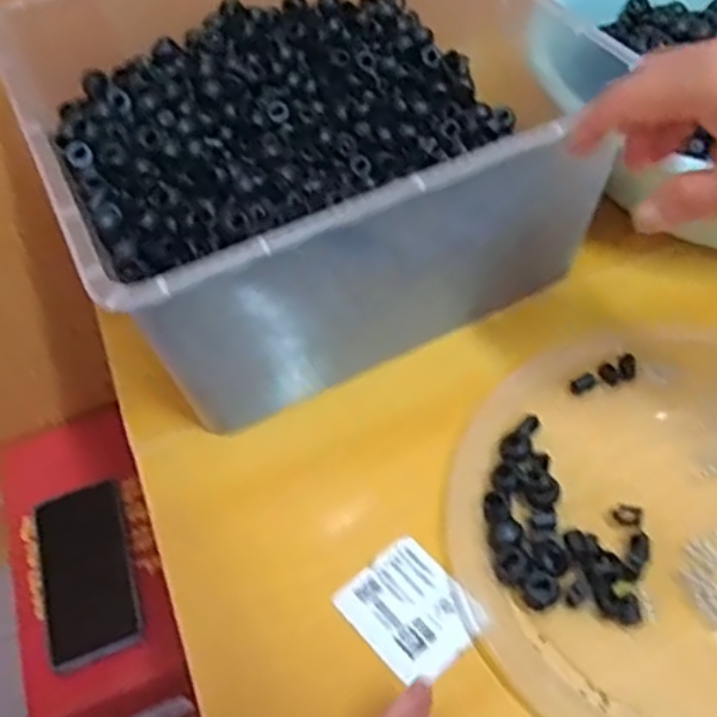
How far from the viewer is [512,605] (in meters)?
0.385

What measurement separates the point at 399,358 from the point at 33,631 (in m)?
0.437

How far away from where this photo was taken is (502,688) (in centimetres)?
36.8

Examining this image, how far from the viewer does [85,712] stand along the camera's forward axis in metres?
0.712

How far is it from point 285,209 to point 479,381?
0.153 m

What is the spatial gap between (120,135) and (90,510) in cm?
39.9

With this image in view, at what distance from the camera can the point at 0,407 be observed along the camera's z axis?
81.7 centimetres

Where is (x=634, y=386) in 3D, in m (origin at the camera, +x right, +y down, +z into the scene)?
(0.154, 0.016, 0.456)

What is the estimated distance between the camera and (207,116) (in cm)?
52.1

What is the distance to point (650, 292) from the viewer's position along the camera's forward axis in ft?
1.622

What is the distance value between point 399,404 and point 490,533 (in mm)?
97

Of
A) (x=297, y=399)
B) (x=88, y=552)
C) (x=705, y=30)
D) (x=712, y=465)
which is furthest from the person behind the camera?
(x=88, y=552)

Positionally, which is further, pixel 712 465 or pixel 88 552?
pixel 88 552

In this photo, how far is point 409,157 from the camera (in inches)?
21.45

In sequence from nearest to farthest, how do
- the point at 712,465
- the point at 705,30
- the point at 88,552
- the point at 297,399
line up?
1. the point at 712,465
2. the point at 297,399
3. the point at 705,30
4. the point at 88,552

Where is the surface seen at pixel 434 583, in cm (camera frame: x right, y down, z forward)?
(3.7, 10.7, 40.0)

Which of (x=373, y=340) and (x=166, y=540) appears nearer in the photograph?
(x=166, y=540)

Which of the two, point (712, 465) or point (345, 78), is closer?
point (712, 465)

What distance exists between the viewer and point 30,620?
0.728 m

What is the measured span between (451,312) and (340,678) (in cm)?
21.4

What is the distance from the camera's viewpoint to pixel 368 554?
421 mm

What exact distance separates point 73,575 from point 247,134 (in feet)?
1.418

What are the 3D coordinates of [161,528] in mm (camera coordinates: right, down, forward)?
(-98, 85, 429)
